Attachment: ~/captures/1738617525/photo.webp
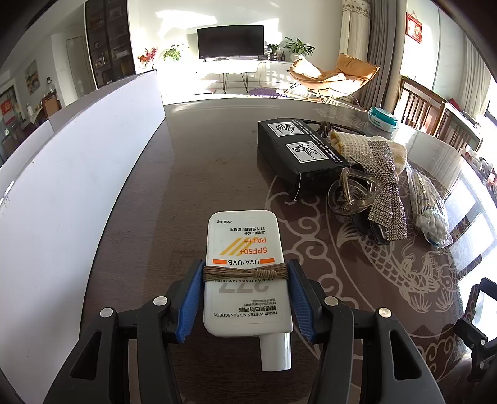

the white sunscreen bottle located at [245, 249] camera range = 4 inches
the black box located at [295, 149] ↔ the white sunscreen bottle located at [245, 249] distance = 4 inches
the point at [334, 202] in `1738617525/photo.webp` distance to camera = 6 inches
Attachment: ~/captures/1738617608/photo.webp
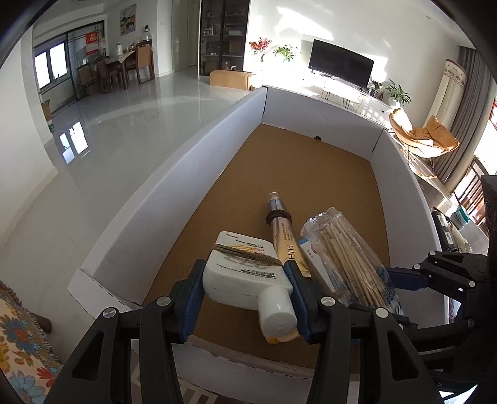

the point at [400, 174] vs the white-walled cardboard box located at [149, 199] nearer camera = the white-walled cardboard box located at [149, 199]
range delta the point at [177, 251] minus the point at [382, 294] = 4 inches
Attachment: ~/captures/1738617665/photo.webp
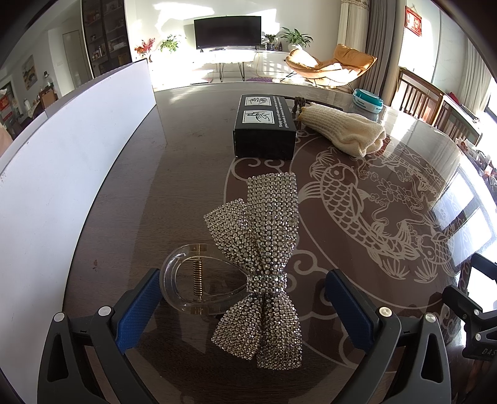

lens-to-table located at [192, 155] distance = 8 inches
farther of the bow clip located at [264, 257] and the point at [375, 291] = the point at [375, 291]
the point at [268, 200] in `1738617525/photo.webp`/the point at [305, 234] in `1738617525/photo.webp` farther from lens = the point at [268, 200] in `1738617525/photo.webp`
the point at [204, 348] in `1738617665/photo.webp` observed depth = 4 inches
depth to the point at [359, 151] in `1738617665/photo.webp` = 7 inches
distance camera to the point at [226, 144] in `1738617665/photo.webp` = 8 inches
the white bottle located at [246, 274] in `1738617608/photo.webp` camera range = 4 inches
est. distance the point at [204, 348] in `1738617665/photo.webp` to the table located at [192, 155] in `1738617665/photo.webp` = 7 inches
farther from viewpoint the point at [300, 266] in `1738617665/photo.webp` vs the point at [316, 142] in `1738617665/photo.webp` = the point at [316, 142] in `1738617665/photo.webp`
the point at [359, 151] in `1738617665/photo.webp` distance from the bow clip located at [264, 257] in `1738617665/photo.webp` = 7 inches
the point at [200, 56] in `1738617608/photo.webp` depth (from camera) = 89 inches
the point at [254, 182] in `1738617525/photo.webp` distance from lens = 7 inches
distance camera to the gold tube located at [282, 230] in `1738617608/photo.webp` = 7 inches
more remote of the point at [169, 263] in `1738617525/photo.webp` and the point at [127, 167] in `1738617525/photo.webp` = the point at [127, 167] in `1738617525/photo.webp`
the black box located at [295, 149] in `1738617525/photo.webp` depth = 6 inches
